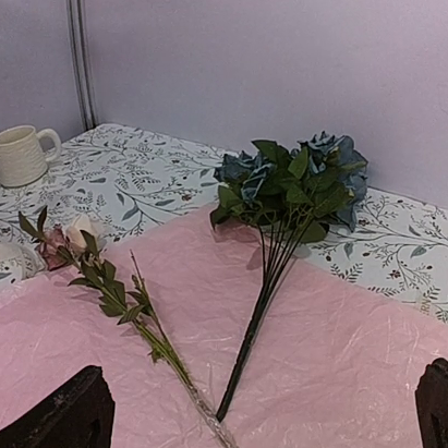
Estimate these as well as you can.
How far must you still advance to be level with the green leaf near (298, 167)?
14.9 in.
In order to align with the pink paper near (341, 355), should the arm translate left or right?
Right.
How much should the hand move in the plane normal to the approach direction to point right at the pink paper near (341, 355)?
2.9 in to the right, 7.1 in down.
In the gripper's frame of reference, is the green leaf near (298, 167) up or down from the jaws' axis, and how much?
3.0 in down.
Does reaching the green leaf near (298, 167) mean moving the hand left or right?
Right.
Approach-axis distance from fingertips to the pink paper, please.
6.4 in.
